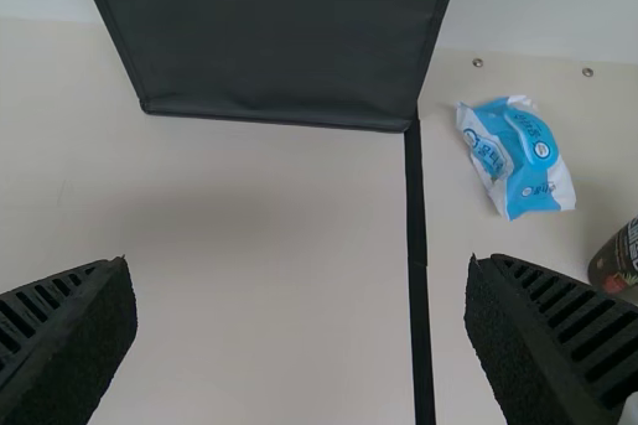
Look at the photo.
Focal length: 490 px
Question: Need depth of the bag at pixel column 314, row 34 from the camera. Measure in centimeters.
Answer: Around 42.8 centimeters.

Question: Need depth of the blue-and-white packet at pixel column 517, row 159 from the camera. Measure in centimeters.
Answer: Around 46.5 centimeters.

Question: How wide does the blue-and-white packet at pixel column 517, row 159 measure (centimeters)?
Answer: About 8.1 centimeters across.

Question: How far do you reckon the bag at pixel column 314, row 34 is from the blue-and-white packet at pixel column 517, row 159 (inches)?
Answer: Roughly 8.8 inches in a straight line.

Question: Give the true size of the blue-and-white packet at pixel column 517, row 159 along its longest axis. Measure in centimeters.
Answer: Roughly 12.7 centimeters.

